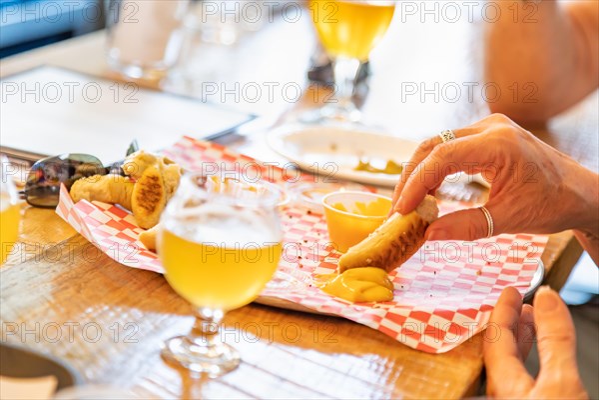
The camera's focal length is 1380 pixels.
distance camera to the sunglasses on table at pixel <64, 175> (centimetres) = 110.5
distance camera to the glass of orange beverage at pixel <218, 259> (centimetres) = 89.1
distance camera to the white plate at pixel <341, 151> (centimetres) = 140.2
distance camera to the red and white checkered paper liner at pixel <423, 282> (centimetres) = 107.6
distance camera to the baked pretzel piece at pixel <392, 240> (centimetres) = 105.1
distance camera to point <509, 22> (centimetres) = 161.8
